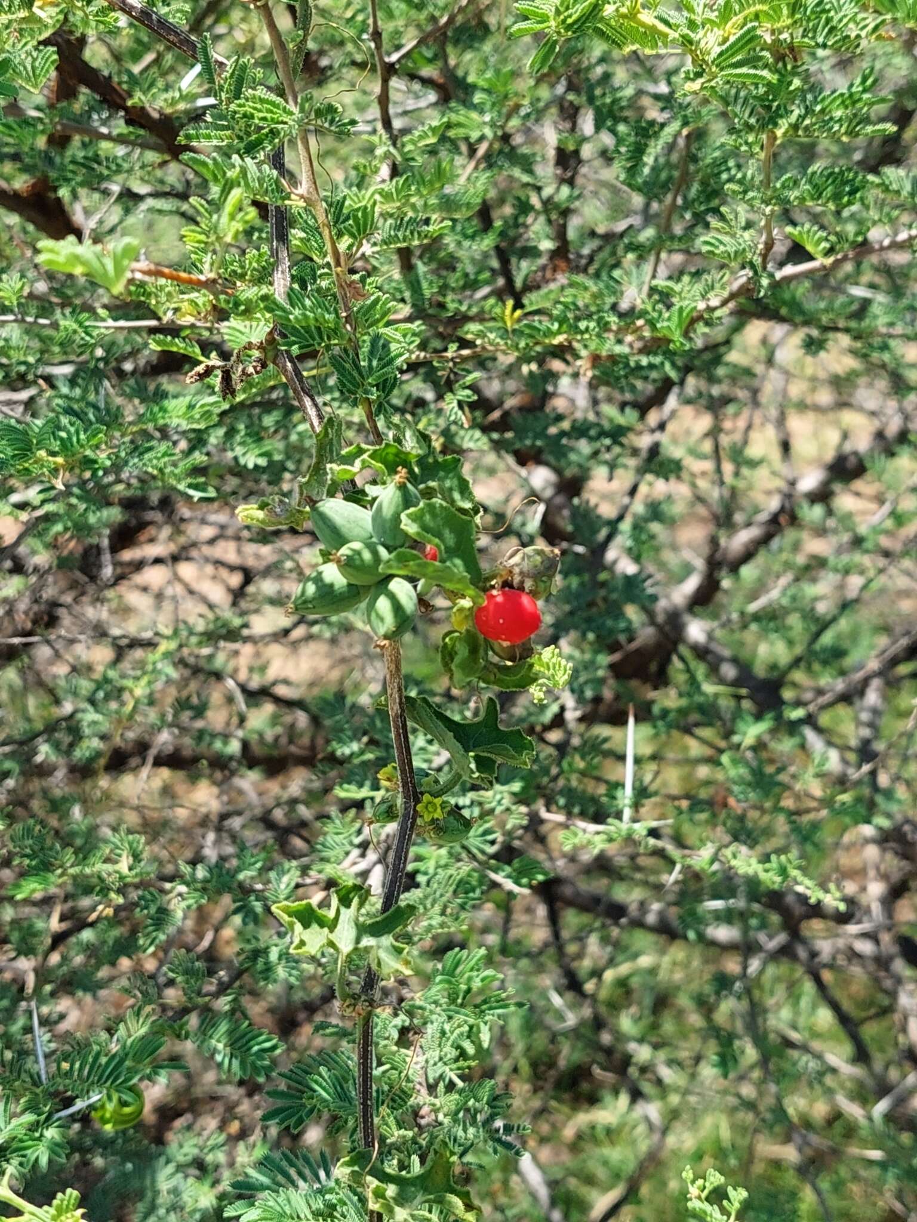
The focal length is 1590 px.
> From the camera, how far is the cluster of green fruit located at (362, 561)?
44.9 cm
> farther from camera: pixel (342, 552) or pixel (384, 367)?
pixel (384, 367)
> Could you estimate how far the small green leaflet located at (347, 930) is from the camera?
47.8 cm
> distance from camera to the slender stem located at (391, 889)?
49.8 cm
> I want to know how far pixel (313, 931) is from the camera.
48.2 cm
